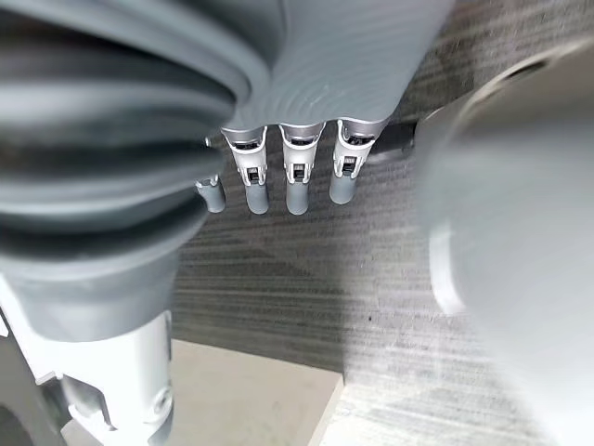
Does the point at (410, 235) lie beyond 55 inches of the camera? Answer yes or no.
no

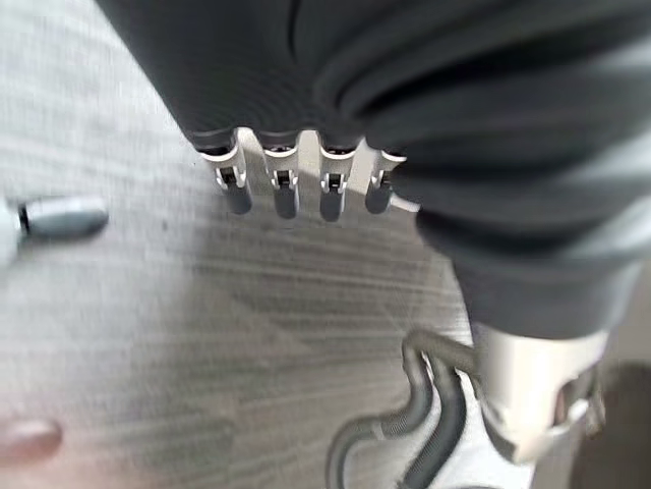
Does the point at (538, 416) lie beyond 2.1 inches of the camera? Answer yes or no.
yes

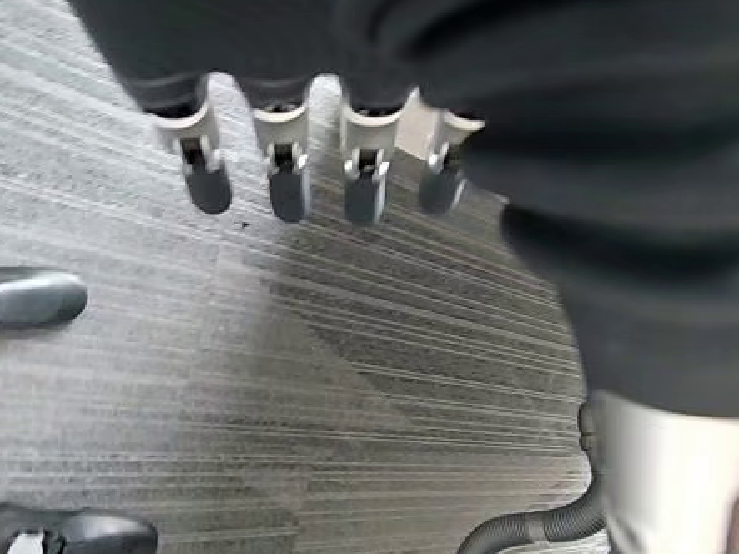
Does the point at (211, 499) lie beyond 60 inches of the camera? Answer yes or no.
no

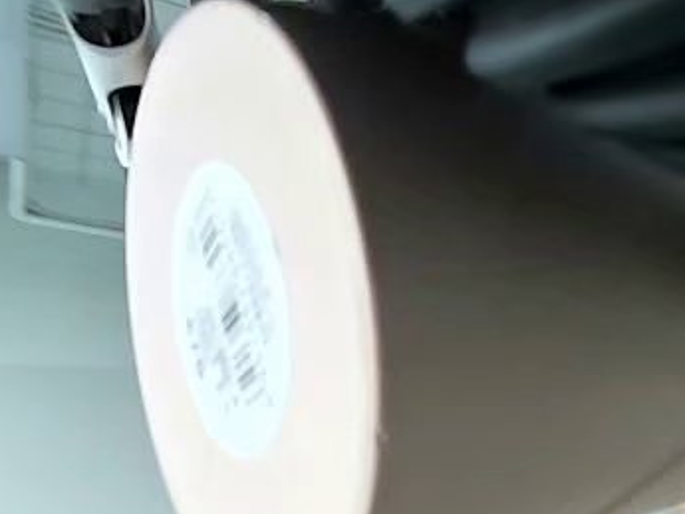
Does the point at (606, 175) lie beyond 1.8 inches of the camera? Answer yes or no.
yes

